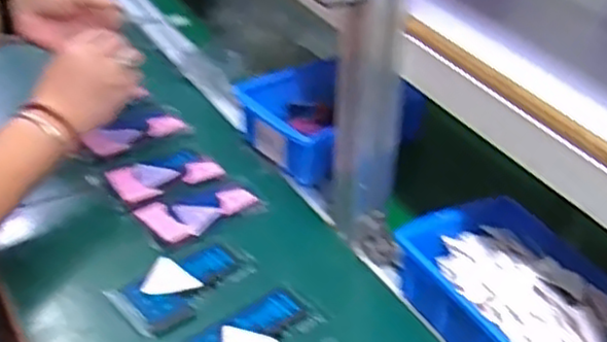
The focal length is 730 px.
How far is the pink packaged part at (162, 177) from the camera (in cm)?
78.6
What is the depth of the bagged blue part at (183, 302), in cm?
66.2
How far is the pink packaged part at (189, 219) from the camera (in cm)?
73.6
